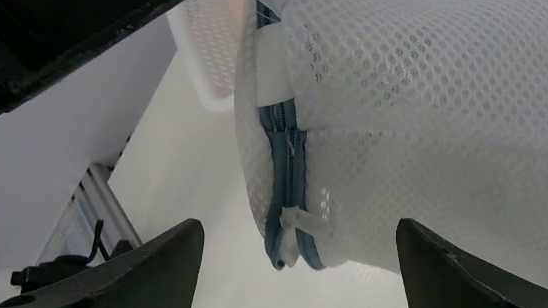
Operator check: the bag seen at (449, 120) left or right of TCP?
right
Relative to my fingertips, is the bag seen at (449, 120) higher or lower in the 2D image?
higher
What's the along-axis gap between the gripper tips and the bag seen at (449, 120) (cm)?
2.3 cm
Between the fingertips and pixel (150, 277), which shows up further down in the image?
pixel (150, 277)
